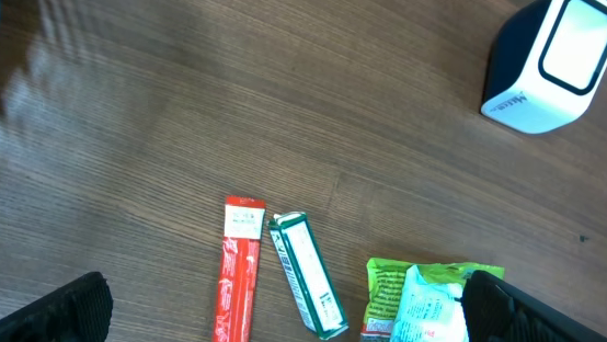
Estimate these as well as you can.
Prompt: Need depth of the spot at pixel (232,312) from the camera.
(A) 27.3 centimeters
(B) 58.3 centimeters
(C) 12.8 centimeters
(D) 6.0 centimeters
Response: (A) 27.3 centimeters

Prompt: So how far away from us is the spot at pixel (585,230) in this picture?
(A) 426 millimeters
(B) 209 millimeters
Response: (A) 426 millimeters

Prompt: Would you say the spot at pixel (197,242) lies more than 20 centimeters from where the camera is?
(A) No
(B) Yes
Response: (B) Yes

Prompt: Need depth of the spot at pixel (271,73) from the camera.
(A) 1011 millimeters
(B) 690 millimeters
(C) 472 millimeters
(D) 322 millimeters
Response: (D) 322 millimeters

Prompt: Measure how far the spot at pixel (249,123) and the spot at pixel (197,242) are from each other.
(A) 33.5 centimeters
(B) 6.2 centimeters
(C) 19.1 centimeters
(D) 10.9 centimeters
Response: (D) 10.9 centimeters

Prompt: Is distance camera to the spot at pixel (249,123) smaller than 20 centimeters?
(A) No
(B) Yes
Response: (A) No

